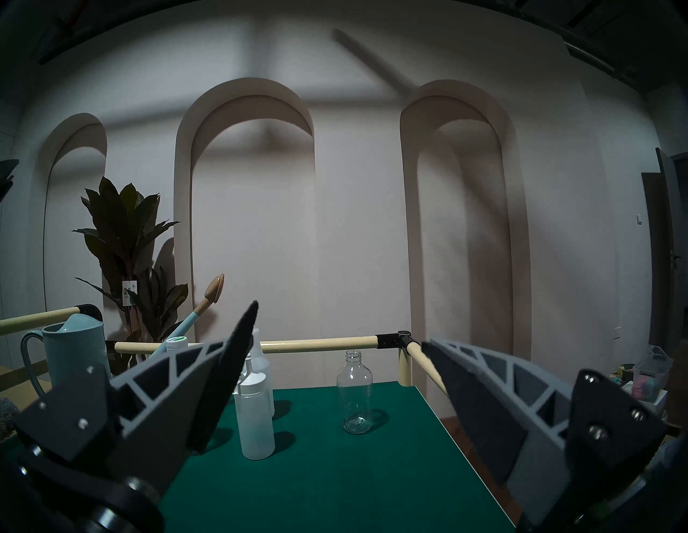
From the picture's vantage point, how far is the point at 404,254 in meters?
1.457

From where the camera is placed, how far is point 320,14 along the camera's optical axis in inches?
56.86

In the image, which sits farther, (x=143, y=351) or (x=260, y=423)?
(x=143, y=351)

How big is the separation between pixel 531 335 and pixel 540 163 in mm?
1112

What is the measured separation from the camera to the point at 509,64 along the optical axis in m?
1.536

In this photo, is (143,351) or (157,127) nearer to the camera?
(143,351)

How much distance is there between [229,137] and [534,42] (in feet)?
8.014

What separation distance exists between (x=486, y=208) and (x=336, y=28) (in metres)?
1.536

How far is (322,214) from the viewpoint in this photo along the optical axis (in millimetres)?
1431

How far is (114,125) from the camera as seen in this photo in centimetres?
133.8

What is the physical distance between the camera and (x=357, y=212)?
144.3 centimetres

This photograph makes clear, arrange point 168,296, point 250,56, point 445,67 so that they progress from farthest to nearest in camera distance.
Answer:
point 445,67 → point 250,56 → point 168,296

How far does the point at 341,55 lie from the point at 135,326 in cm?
194.0

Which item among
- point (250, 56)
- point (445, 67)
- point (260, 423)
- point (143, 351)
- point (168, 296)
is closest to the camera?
point (260, 423)

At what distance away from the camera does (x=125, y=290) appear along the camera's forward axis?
116.8 centimetres

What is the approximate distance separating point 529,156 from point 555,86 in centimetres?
76.4

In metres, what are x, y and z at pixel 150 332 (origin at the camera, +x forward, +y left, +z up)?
(1.255, 0.986, -0.344)

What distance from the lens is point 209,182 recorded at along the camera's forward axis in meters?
1.575

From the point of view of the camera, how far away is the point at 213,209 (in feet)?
5.173

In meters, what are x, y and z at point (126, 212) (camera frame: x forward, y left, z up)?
(1.104, 1.004, 0.254)

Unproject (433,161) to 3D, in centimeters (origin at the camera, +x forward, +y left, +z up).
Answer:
(167.6, -61.7, 69.1)

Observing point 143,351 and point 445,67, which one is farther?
point 445,67

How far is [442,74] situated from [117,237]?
2.060 meters
